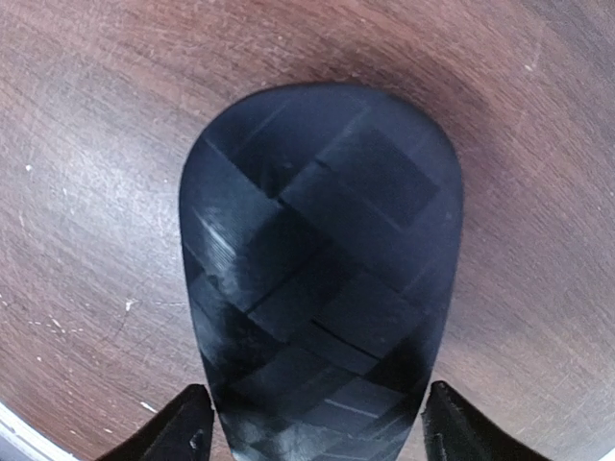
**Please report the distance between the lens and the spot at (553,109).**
Close to 7.4 cm.

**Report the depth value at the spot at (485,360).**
Around 11.0 cm.

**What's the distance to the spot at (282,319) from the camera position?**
6.4 cm.

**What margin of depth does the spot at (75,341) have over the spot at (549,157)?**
The spot at (75,341) is farther by 4.2 cm.

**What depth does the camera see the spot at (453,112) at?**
Roughly 7.8 cm from the viewpoint.

